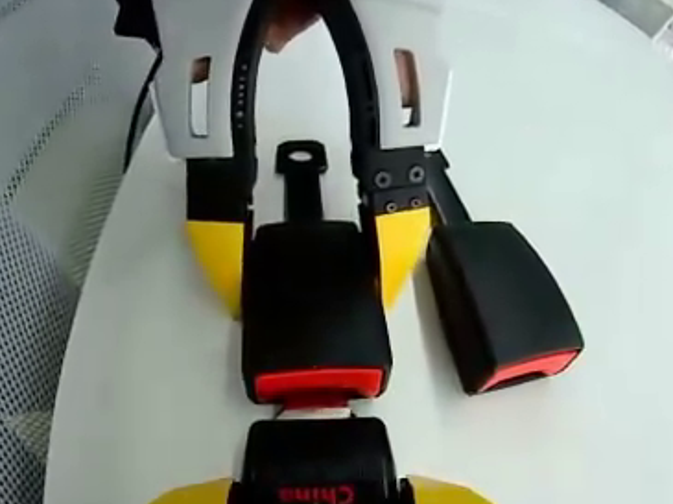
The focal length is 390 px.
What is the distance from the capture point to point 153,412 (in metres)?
0.129

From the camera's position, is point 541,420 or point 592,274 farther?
point 592,274

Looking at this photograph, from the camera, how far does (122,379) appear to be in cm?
13.6

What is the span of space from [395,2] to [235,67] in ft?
0.179

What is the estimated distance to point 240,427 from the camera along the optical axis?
0.130m

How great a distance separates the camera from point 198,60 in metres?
0.107

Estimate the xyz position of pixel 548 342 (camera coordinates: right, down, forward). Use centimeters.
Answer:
(8.2, 3.1, 13.1)

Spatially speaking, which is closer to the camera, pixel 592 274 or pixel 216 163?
pixel 216 163

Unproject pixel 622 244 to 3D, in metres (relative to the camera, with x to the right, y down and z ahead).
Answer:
(0.194, -0.015, 0.214)

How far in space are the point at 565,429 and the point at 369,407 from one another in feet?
0.298

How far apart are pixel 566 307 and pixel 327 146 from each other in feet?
0.526

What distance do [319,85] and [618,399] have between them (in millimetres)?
285

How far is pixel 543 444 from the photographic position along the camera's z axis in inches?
5.23

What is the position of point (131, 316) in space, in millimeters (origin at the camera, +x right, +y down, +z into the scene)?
(-90, 26, 154)

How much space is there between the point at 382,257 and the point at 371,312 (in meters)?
0.023

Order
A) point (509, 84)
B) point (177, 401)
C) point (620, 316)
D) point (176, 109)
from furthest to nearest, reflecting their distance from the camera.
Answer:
point (509, 84) > point (620, 316) > point (177, 401) > point (176, 109)

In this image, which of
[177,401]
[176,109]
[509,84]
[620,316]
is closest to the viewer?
[176,109]

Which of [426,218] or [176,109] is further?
[426,218]

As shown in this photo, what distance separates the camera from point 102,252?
0.176m

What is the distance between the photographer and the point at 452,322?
152mm

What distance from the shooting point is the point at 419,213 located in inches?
5.60

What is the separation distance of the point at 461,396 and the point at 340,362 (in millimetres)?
60

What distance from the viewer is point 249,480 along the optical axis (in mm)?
102
